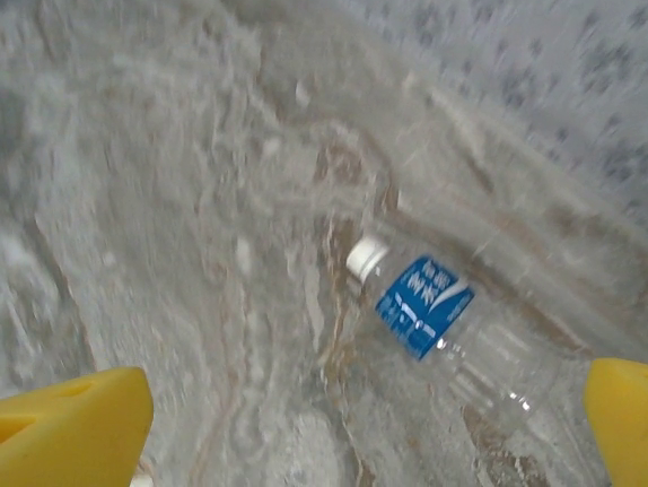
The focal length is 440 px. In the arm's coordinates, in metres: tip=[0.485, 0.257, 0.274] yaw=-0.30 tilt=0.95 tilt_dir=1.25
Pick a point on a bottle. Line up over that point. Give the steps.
Bottle: at (475, 348)
Going straight down, the gripper lands at: (356, 437)
Offset right in the picture ≈ 0.092 m
Offset up in the picture ≈ 0.060 m
Picture right, in the arm's axes = (cos(yaw), sin(yaw)) = (cos(-0.30), sin(-0.30)) = (0.955, -0.296)
Picture up, in the arm's axes = (-sin(yaw), cos(yaw)) = (0.296, 0.955)
Move = offset right * picture right + offset up * picture up = 0.092 * (0.955, -0.296) + 0.060 * (0.296, 0.955) = (0.106, 0.030) m
Goal = tip + move = (0.485, 0.257) + (0.106, 0.030) = (0.591, 0.287) m
Distance to move = sqrt(0.106^2 + 0.030^2) = 0.110 m
Lined up before the move (within 0.02 m)? 0.110 >= 0.02, so no
